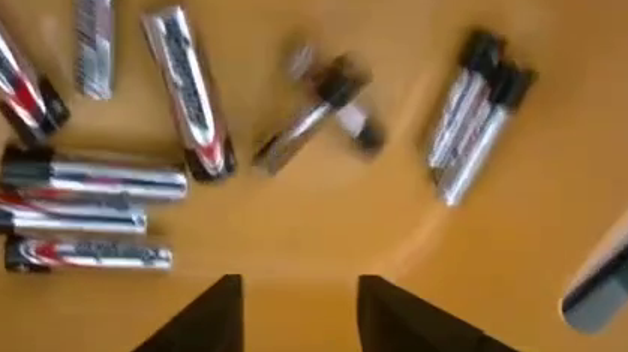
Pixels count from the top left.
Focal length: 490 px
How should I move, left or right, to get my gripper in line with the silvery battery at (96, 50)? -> left
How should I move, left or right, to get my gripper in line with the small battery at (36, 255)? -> left
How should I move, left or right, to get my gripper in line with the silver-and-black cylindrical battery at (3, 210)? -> left
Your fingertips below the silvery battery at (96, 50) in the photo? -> yes
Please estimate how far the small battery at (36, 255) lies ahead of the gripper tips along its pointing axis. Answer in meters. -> 0.030
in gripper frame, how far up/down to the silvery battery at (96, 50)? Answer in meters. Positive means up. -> 0.052
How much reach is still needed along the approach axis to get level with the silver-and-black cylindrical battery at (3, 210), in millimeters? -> 25
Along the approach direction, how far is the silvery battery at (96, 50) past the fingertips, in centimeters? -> 3.0
